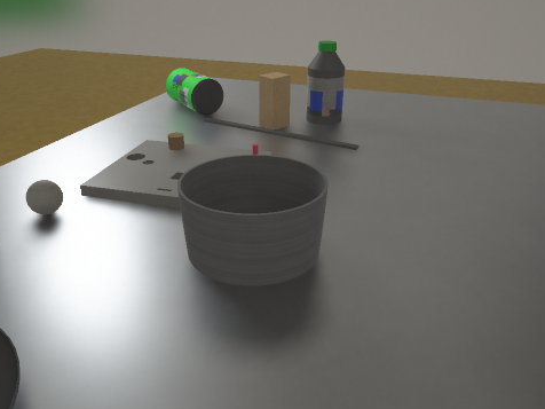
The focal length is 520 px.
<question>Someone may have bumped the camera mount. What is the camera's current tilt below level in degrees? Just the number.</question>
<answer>26</answer>
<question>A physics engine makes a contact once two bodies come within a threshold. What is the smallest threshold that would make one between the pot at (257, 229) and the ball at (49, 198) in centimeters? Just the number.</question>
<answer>16.4</answer>
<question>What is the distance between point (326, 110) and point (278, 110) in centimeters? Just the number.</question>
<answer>8.6</answer>
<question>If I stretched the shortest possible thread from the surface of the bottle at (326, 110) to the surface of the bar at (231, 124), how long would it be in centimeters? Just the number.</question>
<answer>7.4</answer>
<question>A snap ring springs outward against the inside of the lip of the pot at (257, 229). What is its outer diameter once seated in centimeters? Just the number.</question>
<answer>13.7</answer>
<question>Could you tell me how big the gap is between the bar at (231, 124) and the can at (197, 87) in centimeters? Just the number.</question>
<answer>2.3</answer>
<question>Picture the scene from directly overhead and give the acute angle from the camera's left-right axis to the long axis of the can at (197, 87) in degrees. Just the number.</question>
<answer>56</answer>
